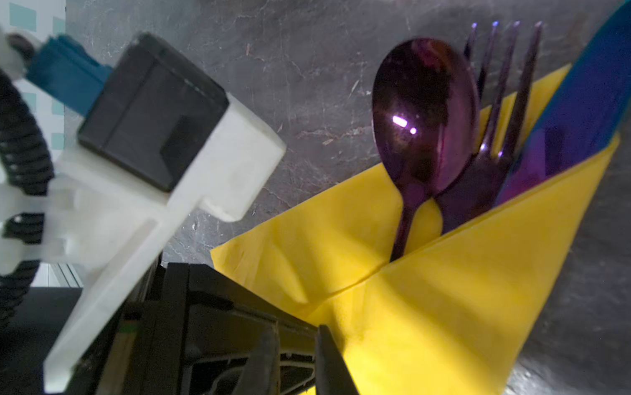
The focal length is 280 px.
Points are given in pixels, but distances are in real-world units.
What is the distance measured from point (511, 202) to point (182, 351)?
0.385 feet

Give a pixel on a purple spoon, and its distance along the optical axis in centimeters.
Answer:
[423,120], 9.8 centimeters

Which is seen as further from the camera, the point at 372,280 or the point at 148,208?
the point at 372,280

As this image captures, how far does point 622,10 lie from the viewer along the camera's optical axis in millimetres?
83

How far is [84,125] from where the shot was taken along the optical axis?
62 mm

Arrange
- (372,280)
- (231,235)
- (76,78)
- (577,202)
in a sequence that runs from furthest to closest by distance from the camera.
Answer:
(231,235) > (372,280) > (577,202) > (76,78)

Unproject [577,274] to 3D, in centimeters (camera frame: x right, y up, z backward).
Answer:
(8.2, -2.2, -9.5)

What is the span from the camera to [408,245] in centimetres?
12.0

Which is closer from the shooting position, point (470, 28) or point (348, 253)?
point (470, 28)

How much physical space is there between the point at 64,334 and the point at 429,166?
0.12 meters

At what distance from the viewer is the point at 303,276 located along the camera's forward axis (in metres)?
0.15

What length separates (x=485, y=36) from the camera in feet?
0.33

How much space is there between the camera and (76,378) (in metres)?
0.07

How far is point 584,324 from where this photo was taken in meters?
0.10

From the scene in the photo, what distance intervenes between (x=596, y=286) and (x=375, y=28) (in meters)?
0.12

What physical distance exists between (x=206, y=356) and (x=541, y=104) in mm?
133

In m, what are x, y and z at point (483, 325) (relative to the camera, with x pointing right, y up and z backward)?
(0.059, -0.042, -0.105)

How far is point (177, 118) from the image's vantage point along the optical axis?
0.221ft
